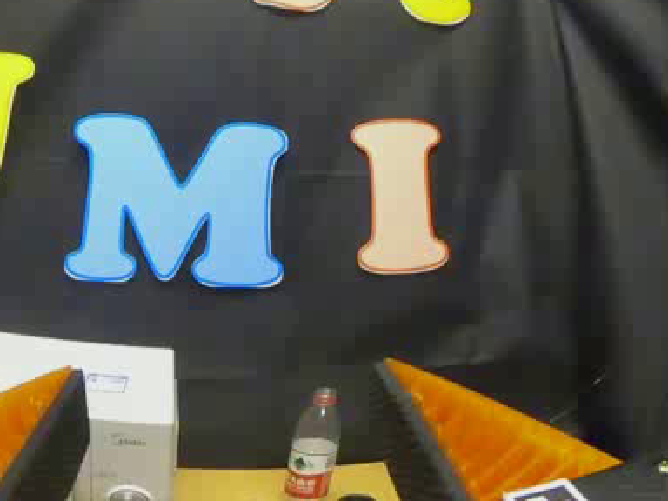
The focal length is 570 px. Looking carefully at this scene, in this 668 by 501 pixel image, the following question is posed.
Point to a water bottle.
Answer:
(313, 451)

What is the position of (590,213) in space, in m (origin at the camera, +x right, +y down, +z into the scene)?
(0.484, -0.056, 0.972)

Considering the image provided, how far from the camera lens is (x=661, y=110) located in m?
0.85

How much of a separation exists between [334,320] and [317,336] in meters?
0.04

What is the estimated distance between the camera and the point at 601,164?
3.111 feet

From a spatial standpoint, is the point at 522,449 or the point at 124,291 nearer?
the point at 522,449

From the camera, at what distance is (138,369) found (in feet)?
2.12

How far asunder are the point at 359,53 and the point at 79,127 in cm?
51.3

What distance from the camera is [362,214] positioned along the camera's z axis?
3.059ft

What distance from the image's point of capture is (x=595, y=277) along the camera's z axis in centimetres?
96.4

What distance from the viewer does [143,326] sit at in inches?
32.51

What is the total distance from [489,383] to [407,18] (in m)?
0.78

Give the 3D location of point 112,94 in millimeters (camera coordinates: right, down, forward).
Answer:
(-354, -278, 805)

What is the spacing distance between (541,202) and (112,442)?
2.787 feet

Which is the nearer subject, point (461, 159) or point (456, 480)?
point (456, 480)

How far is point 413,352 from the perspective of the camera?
0.95 meters

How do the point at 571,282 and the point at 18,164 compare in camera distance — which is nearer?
the point at 18,164

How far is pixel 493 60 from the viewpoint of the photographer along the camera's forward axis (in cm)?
101.2
